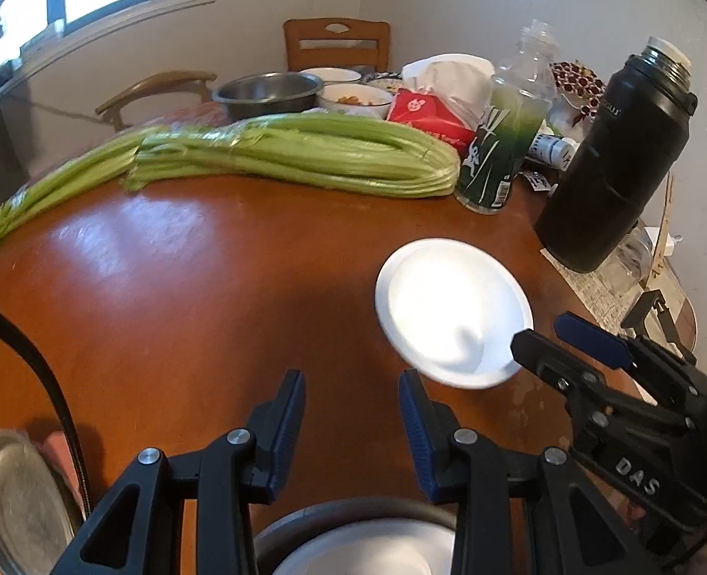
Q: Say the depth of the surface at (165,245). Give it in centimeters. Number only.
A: 25.8
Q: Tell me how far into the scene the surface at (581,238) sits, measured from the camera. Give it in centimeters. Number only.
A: 27.1
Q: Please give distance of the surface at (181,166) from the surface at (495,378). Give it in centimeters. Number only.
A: 38.4
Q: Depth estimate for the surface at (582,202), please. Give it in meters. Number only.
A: 0.250
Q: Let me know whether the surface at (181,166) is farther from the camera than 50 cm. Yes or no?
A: no
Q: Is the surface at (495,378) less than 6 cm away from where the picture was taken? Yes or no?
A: no
